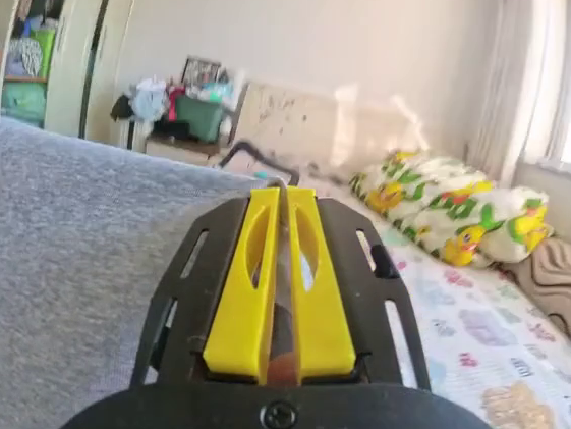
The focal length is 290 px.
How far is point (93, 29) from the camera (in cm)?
225.7
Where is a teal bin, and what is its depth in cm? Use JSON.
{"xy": [203, 118], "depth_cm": 248.0}
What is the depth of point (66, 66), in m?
2.126
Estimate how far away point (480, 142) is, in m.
2.129
